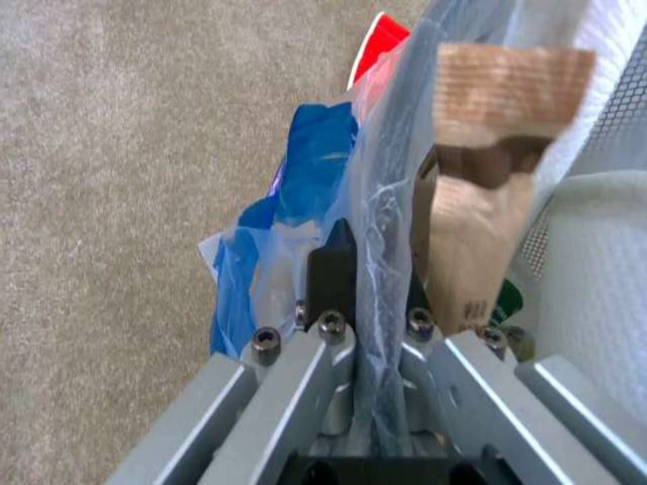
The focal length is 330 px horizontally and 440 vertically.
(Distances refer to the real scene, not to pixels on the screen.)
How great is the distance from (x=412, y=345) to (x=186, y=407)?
0.066 metres

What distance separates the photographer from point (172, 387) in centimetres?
33.2

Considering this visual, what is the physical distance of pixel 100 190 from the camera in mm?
364

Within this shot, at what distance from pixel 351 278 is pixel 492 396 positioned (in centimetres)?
5.4

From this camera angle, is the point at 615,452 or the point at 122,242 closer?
the point at 615,452

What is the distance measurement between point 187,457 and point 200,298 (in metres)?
0.320

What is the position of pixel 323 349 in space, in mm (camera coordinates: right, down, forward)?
(0, 21, 89)

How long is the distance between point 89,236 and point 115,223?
0.026m

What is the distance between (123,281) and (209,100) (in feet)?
0.682

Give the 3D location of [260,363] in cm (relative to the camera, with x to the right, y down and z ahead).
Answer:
(-1.8, 2.6, 9.5)

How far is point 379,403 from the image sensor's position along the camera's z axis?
3.98 inches

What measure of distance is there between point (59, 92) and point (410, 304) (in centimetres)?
46.2

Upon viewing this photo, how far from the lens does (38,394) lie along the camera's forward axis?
11.68 inches

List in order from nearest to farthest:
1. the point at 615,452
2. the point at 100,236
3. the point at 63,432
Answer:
the point at 615,452 < the point at 63,432 < the point at 100,236

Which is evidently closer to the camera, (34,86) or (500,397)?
(500,397)

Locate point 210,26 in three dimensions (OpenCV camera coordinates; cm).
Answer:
(-16.4, -24.2, 48.1)

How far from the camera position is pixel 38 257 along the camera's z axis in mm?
326

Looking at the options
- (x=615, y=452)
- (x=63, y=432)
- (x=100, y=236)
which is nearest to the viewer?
(x=615, y=452)

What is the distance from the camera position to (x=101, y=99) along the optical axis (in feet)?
1.303

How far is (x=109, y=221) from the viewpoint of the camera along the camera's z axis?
355mm

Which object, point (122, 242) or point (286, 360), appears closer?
point (286, 360)

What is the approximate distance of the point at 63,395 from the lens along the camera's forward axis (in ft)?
0.993

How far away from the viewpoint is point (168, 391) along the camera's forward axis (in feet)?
1.083
